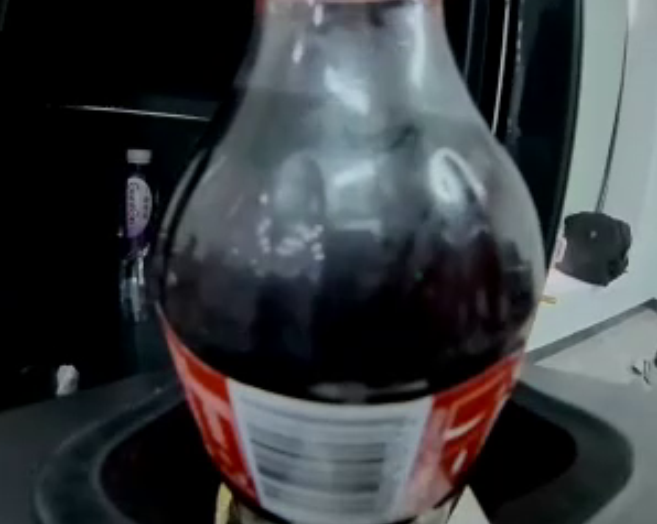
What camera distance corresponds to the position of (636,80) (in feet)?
4.646

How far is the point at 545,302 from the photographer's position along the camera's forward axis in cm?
123.6

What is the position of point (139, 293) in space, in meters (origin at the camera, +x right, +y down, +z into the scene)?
(-0.258, 0.050, 0.431)

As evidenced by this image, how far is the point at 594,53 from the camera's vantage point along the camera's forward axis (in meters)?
1.305

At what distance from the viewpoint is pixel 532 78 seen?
0.166 m

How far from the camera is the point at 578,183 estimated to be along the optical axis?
160.4 cm

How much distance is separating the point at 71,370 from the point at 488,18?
19.89 inches

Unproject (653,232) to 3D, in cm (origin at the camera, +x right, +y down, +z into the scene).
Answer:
(206.7, -10.3, 159.4)

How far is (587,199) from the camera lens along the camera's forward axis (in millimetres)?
1697

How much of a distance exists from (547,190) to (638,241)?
2.242 meters

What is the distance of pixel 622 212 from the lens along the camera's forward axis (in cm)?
167.3

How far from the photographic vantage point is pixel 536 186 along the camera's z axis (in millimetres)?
184

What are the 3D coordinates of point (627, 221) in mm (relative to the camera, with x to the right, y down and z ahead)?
(1885, -186, 1655)

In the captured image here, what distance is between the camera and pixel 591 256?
1.468 metres
